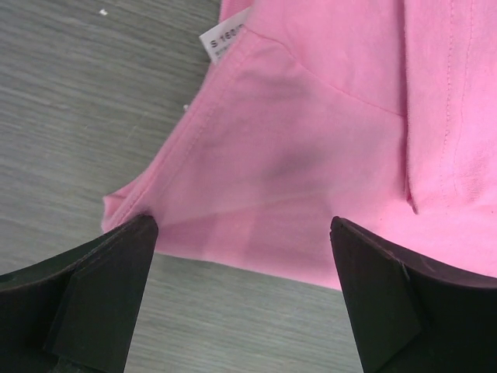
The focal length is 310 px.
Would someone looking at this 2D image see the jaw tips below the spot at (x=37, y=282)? no
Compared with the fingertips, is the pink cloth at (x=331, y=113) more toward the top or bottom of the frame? top
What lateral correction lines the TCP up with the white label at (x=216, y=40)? 1.2 cm left
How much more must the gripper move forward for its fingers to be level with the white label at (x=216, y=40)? approximately 6.3 cm
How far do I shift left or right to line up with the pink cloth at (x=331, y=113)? 4.5 cm right
